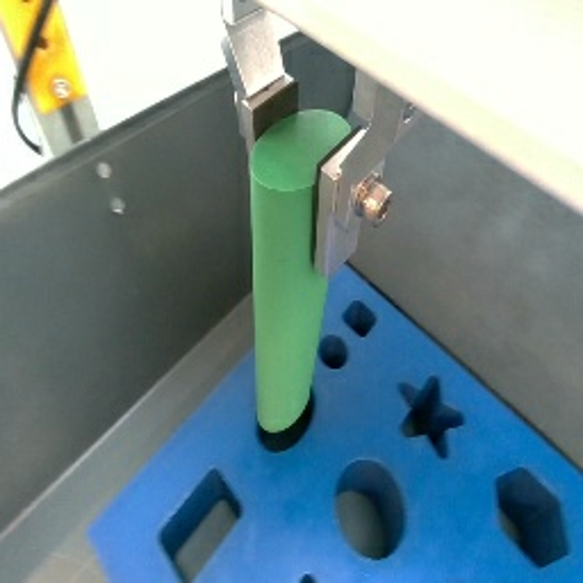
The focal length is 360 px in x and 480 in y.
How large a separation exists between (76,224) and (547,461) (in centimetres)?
32.3

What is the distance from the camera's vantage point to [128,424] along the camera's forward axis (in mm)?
279

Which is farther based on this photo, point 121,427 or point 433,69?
point 121,427

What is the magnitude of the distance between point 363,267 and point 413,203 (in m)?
0.07

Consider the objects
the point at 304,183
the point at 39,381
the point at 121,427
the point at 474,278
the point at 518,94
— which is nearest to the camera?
the point at 518,94

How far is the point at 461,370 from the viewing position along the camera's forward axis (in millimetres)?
258

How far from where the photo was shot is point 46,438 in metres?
0.24

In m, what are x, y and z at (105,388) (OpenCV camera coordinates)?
(-0.135, 0.055, 0.266)

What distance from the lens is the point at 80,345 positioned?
0.801 feet

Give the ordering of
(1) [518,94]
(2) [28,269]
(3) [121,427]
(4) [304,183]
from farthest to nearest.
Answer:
(3) [121,427], (2) [28,269], (4) [304,183], (1) [518,94]

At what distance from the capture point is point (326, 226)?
12.1 cm

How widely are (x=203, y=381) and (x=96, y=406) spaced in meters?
0.08

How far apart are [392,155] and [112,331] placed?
0.28m

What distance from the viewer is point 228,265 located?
0.32m

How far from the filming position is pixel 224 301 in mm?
328

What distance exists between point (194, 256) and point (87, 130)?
0.10m

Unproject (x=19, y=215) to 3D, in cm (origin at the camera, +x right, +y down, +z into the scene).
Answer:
(-15.0, -3.2, 19.9)

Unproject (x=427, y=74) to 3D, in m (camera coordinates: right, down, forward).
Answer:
(0.028, -0.032, 0.069)

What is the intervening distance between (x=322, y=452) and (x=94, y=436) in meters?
0.17

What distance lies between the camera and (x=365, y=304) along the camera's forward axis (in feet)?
0.94

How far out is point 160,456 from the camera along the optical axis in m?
0.22

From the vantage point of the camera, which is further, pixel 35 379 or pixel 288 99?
pixel 35 379

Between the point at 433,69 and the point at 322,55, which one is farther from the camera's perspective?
the point at 322,55
